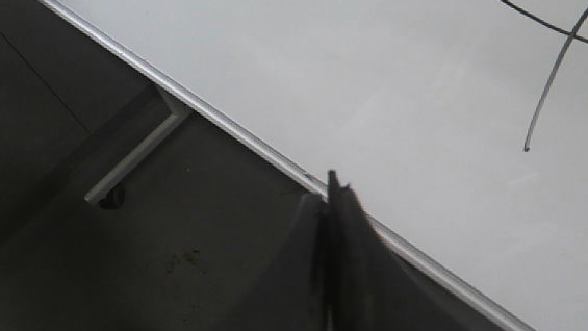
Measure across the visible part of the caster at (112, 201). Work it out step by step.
True size ≈ 6.4 cm
Endpoints: (105, 209), (124, 190)
Size in pixels = √((124 − 105)² + (209 − 190)²) = 27 px
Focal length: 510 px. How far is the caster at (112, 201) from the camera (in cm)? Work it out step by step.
Depth = focal length × true size / size in pixels = 510 × 6.4 / 27 = 120.9 cm
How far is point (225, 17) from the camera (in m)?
0.50
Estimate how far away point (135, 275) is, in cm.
118.3
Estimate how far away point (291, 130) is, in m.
0.49
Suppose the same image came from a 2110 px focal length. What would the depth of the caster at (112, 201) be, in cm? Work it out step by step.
Depth = focal length × true size / size in pixels = 2110 × 6.4 / 27 = 500.1 cm
